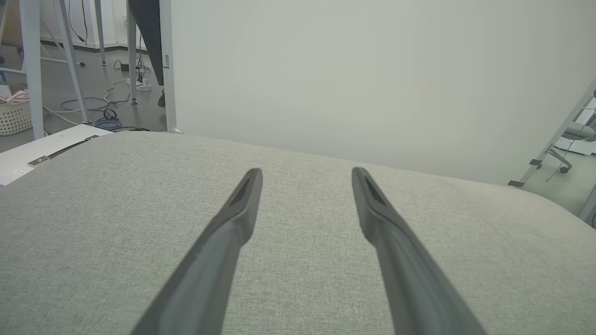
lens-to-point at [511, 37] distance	55.1 cm.
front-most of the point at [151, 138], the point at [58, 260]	The point at [58, 260].
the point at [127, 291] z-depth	18.5 cm.
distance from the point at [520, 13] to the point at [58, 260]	94.4 cm.
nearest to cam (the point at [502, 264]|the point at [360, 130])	The point at [502, 264].
